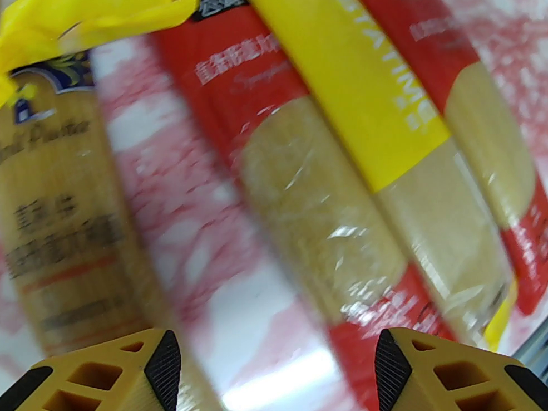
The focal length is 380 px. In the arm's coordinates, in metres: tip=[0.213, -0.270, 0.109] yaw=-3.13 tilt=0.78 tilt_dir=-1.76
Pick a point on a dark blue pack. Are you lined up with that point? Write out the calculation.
Dark blue pack: pixel (58, 220)
Where the gripper would land if lowered vertically: (219, 303)
Gap right in the image ~ -0.082 m
Gap up in the image ~ 0.037 m
Image right, in the arm's axes = (cos(yaw), sin(yaw)) = (cos(-3.13), sin(-3.13)) = (-1.000, -0.012)
Image up, in the arm's axes = (-sin(yaw), cos(yaw)) = (0.012, -1.000)
Move = gap right * image right + gap up * image up = -0.082 * (-1.000, -0.012) + 0.037 * (0.012, -1.000) = (0.082, -0.036) m
Goal = tip + move = (0.213, -0.270) + (0.082, -0.036) = (0.295, -0.306) m
Distance to move = sqrt(0.082**2 + (-0.036)**2) = 0.090 m
Lined up (within 0.02 m)? 0.090 >= 0.02, so no
